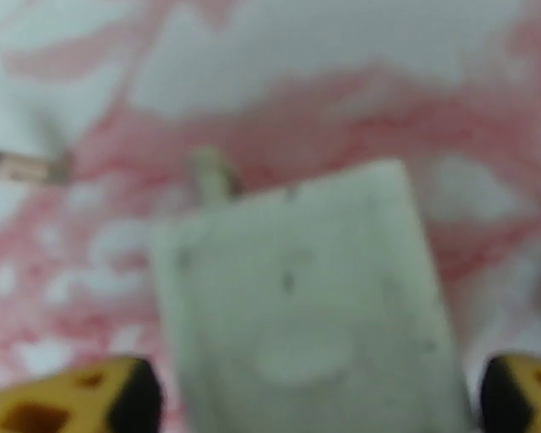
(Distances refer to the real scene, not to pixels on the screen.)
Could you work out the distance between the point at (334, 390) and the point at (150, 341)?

The actual distance between the point at (334, 390) and the point at (150, 341) is close to 6.2 centimeters.

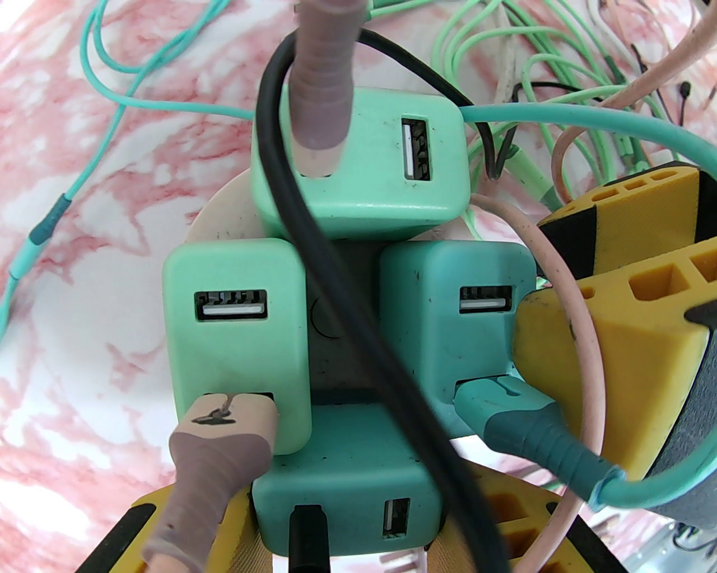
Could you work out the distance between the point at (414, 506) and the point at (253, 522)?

The actual distance between the point at (414, 506) and the point at (253, 522) is close to 3.5 centimeters.

